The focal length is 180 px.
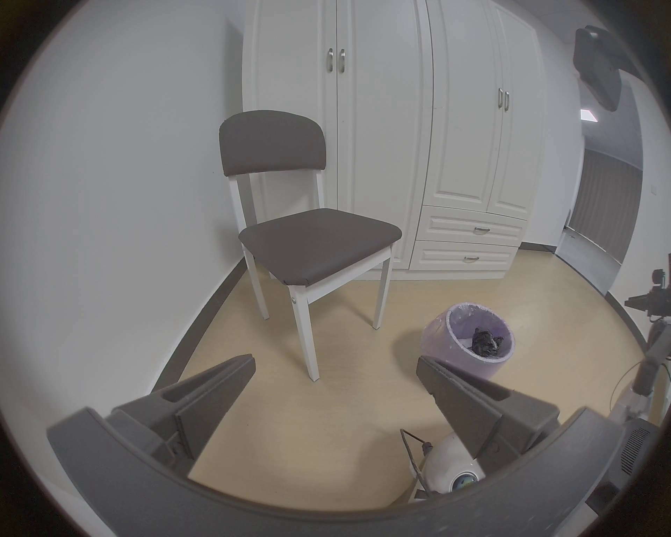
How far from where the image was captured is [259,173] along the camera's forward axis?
2.338ft

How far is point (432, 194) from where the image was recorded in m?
0.749

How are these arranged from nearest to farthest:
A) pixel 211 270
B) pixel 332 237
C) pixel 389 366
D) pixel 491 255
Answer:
1. pixel 332 237
2. pixel 389 366
3. pixel 211 270
4. pixel 491 255

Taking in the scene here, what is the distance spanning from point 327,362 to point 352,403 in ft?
0.566

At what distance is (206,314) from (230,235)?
46.6cm

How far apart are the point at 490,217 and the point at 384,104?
78.8 cm

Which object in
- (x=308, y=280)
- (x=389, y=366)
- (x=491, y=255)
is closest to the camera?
(x=308, y=280)

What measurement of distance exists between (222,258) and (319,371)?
2.458ft

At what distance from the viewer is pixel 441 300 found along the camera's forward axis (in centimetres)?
88.0

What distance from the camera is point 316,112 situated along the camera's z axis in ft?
1.900

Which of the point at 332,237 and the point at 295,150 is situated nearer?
the point at 332,237

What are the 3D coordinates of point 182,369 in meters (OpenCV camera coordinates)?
(-0.591, 0.386, 0.514)

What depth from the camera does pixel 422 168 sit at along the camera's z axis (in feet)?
2.262

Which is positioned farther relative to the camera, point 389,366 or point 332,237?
point 389,366

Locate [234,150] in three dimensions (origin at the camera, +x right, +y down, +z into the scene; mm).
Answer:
(-289, -344, 424)

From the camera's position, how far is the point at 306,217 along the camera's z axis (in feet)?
1.957

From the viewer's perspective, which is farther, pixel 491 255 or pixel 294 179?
pixel 491 255

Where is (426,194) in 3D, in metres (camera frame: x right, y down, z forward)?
(0.423, -0.348, 0.751)

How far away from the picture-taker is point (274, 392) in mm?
506

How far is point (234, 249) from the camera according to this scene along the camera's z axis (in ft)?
3.284

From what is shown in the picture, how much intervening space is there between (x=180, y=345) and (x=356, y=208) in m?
0.938

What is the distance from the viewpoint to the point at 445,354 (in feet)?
1.371

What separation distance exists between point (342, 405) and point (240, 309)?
643mm
